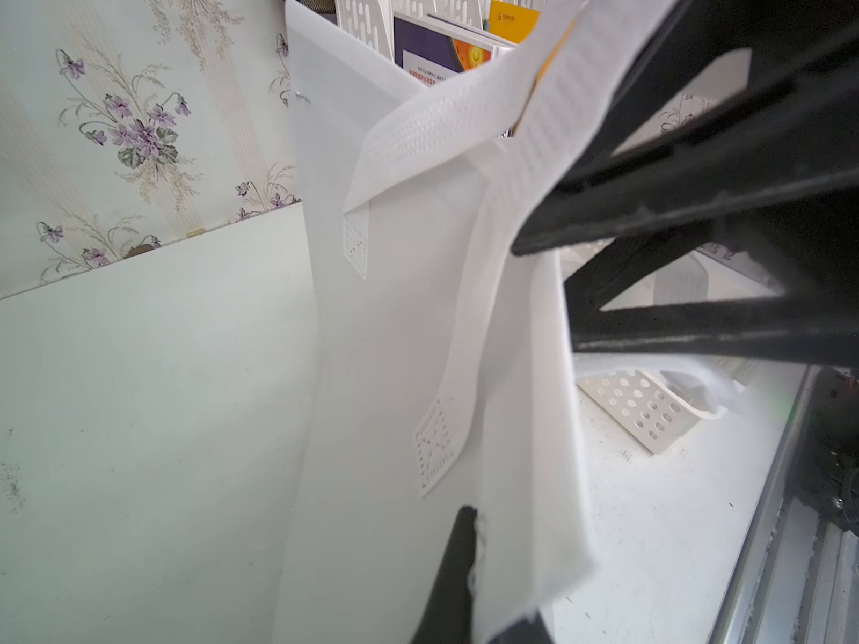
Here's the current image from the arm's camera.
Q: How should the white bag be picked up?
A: Grip it gently by its strap handles and lift slowly so the soft material doesn't snag or tear.
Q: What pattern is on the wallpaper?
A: Purple flowers with stripes
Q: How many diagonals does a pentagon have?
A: A pentagon has five diagonals.
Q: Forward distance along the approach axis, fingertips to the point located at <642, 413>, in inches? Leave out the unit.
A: 8.2
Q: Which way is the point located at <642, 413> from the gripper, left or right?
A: right
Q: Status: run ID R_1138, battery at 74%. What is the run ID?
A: R_1138
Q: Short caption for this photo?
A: White bag beside a black gripper
